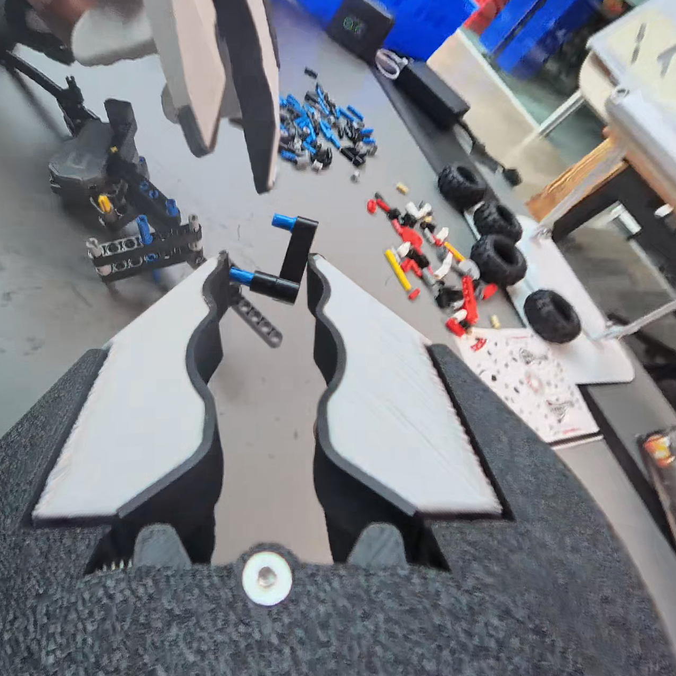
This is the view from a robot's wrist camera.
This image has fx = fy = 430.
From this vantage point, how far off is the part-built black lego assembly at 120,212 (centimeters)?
21.2

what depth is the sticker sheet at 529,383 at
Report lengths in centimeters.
40.7

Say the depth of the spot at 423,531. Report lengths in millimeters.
68

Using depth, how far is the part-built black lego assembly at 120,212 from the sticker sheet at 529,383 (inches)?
14.0

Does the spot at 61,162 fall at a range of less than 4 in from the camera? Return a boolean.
false

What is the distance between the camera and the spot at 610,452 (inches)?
16.8

